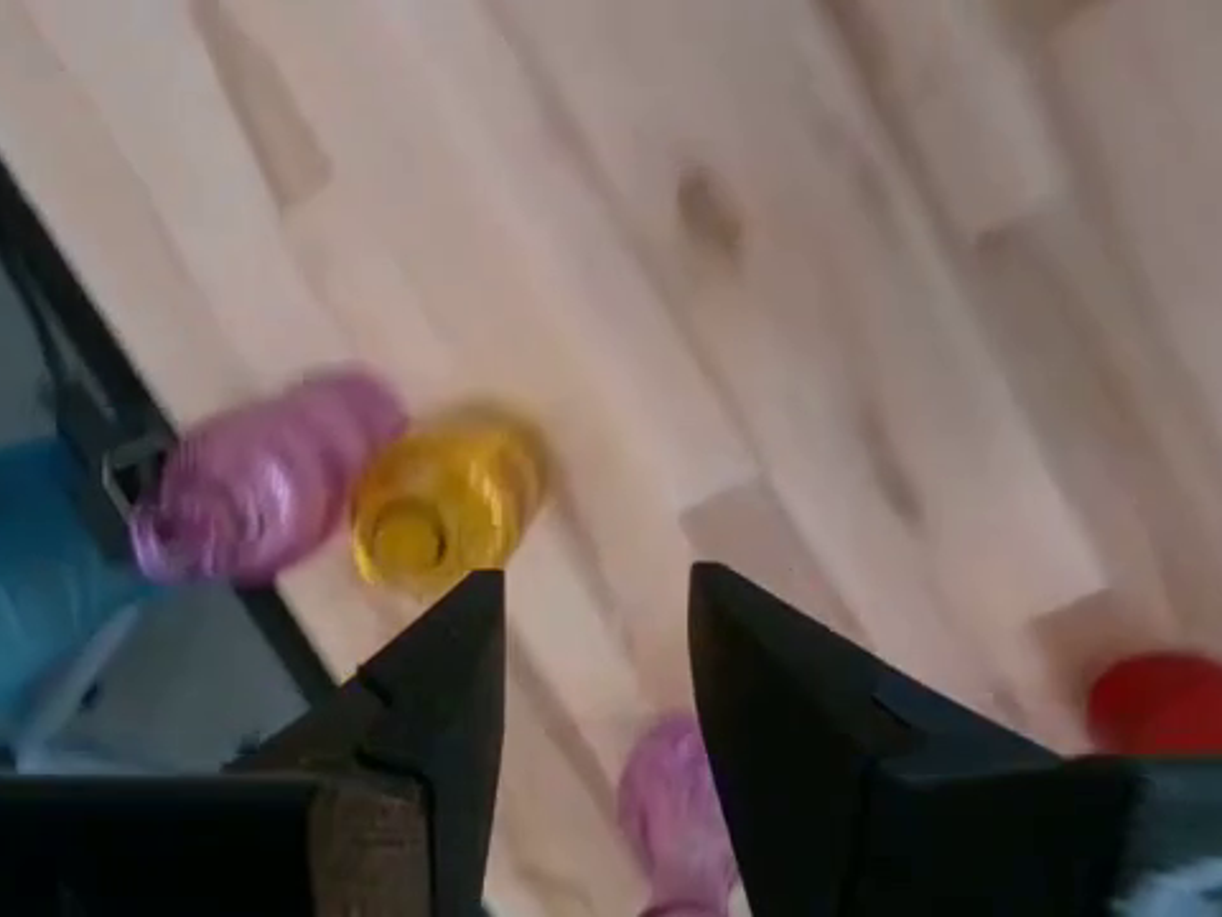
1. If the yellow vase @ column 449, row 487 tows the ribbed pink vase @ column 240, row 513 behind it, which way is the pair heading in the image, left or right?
right
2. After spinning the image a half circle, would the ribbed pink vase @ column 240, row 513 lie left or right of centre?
right
